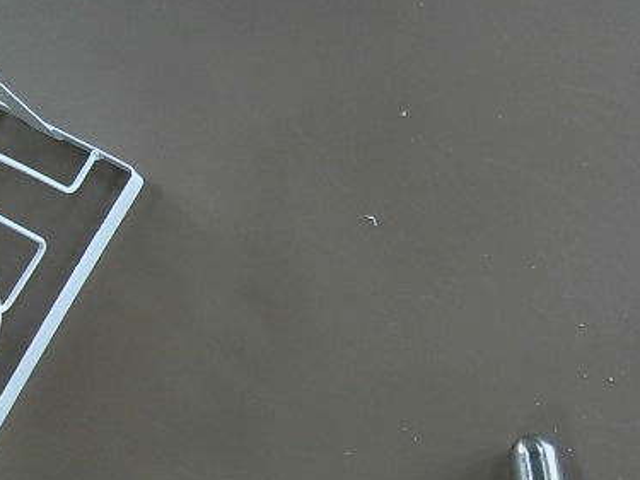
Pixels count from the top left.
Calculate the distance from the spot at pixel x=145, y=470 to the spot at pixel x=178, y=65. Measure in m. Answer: about 0.22 m
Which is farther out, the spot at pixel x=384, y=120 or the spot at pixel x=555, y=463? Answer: the spot at pixel x=384, y=120
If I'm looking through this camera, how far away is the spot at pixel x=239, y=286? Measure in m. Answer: about 0.41 m
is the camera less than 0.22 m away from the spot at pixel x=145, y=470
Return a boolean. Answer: false
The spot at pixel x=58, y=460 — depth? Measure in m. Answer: about 0.40 m
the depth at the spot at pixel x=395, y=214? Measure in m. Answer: about 0.42 m
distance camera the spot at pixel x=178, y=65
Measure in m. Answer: about 0.45 m
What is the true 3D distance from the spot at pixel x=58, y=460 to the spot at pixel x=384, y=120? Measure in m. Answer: about 0.24 m
